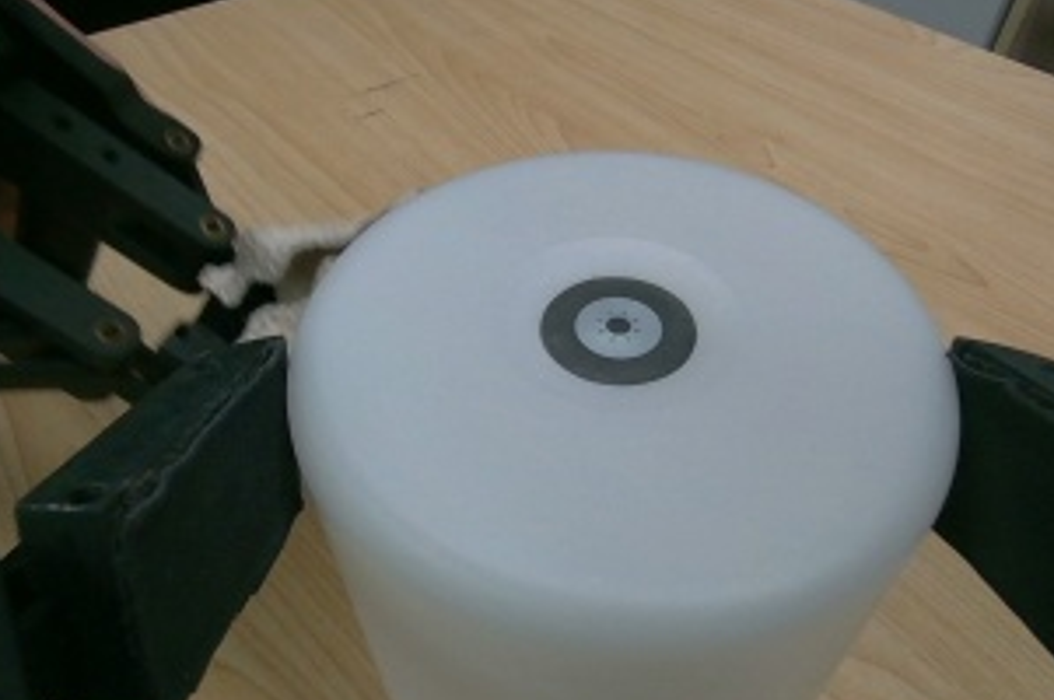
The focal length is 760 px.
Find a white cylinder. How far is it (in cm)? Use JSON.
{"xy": [625, 400], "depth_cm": 6.7}
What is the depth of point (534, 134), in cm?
34.9
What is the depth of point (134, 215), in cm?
15.2
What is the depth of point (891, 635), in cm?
18.9
